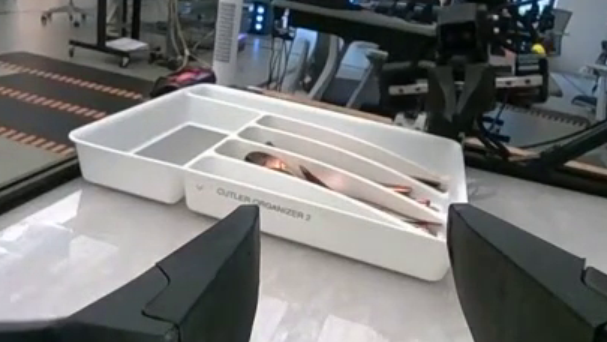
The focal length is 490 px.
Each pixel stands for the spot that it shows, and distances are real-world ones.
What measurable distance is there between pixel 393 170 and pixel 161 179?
29.4cm

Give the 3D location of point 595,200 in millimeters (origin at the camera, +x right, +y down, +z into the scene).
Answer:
(409, 41, 670)

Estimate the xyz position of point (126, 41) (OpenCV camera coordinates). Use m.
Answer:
(-1.576, -1.157, 4.300)

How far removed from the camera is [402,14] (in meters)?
1.392

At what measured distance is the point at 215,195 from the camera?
447mm

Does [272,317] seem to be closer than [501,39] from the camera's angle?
Yes

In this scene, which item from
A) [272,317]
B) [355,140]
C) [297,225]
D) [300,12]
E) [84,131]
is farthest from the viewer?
[300,12]

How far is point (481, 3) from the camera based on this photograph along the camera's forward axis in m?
0.567

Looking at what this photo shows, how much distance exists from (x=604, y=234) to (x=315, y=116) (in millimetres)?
390

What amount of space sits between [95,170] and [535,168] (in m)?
0.592

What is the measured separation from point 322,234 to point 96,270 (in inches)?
7.22

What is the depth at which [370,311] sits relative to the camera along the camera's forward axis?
14.79 inches

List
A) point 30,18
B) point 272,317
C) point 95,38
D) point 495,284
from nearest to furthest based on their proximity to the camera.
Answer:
point 495,284
point 272,317
point 95,38
point 30,18

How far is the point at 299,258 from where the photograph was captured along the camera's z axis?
0.426 metres

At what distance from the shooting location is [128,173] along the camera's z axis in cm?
46.3

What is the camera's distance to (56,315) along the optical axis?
0.320 m

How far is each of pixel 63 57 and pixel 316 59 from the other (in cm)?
283.1

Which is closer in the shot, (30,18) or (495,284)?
(495,284)

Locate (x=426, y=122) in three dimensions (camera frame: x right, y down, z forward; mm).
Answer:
(195, -78, 766)

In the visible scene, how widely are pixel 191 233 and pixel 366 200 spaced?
190 millimetres

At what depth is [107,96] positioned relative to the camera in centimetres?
338.7

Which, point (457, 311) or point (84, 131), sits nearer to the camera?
point (457, 311)

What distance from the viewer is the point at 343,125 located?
675 mm
